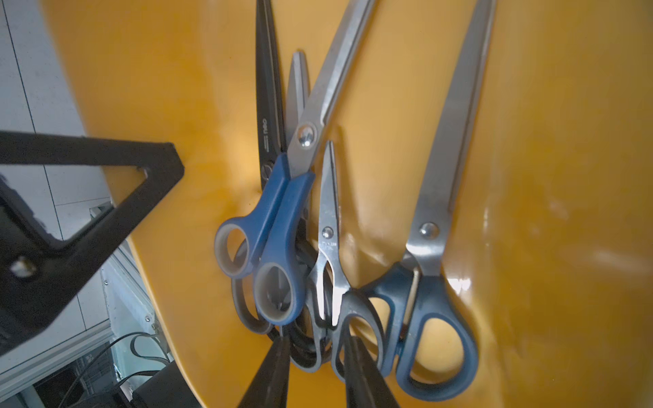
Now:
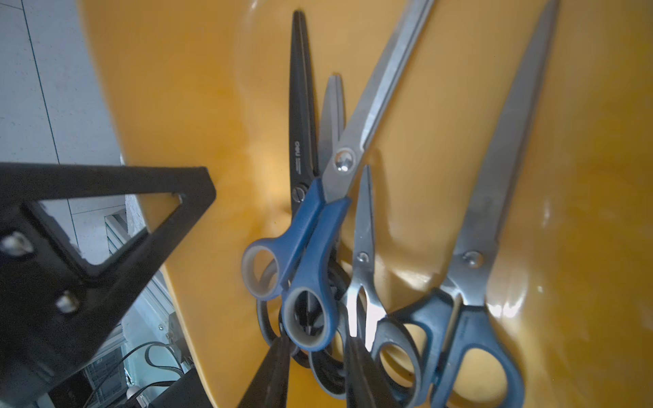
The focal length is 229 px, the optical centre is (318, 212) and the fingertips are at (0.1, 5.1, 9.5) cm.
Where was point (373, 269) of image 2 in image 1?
[338, 244]
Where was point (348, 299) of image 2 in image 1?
[315, 274]
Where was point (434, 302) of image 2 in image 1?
[396, 276]
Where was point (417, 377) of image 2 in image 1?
[379, 348]
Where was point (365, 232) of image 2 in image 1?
[329, 207]
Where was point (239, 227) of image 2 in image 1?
[212, 206]
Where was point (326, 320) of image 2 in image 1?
[293, 293]
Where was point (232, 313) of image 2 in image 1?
[206, 292]
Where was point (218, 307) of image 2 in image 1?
[195, 285]
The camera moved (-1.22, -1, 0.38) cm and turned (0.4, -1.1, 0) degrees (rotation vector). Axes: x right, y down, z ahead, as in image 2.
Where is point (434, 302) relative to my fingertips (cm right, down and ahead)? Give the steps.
Same point in image 1: (396, 276)
Lens distortion: small
Without the rotation = (396, 276) rotated by (-0.4, 1.1, 0) degrees = (401, 278)
Parallax in x = 401 - 434 = -33 px
Pixels from centre = 401 - 318 = 83 px
Depth = (focal length * move right - pixels from centre * move ahead) / parallax = (229 * (-1.22) - 83 * 0.38) / (-33) = (-279.38 - 31.54) / (-33) = -310.92 / (-33) = 9.4 cm
Right of the camera ~ 4.7 cm
Down from the camera ~ 3.5 cm
From the fingertips = (right, down, depth) - fingertips = (4.7, 3.5, 9.4) - (0.1, 5.1, 9.5) = (4.6, -1.6, -0.1) cm
Between the fingers? maybe
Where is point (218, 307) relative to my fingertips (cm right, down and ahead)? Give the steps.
Same point in image 1: (195, 285)
Lens distortion: small, but non-square pixels can throw off triangulation
Depth by eye ~ 13.3 cm
Right of the camera ~ -5.8 cm
Down from the camera ~ 5.2 cm
From the fingertips = (right, down, depth) - fingertips = (-5.8, 5.2, 13.3) - (0.1, 5.1, 9.5) = (-5.9, 0.1, 3.8) cm
Between the fingers? no
